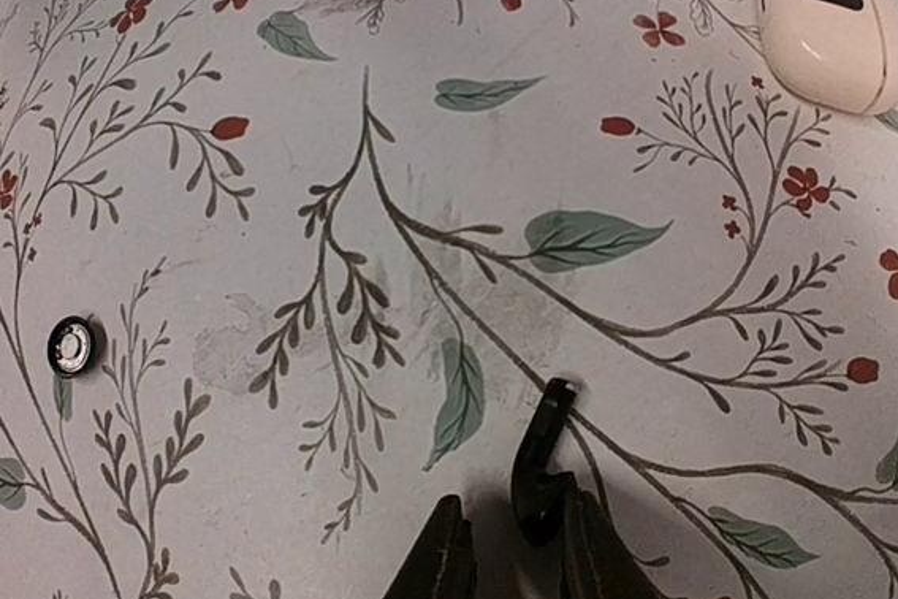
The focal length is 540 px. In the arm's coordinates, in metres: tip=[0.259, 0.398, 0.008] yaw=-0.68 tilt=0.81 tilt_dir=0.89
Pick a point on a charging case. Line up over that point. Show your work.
Charging case: pixel (832, 29)
Where the gripper would land: (516, 513)
Gap right in the picture ≈ 0.082 m
Gap up in the picture ≈ 0.101 m
Picture right, in the arm's axes = (cos(yaw), sin(yaw)) = (cos(-0.68), sin(-0.68)) = (0.778, -0.629)
Picture up, in the arm's axes = (-sin(yaw), cos(yaw)) = (0.629, 0.778)
Move = gap right × picture right + gap up × picture up = 0.082 × (0.778, -0.629) + 0.101 × (0.629, 0.778) = (0.127, 0.027) m
Goal = tip + move = (0.259, 0.398) + (0.127, 0.027) = (0.386, 0.425) m
Distance to move = √(0.127² + 0.027²) = 0.130 m
Lined up before moving (within 0.02 m)? 0.130 ≥ 0.02, so no
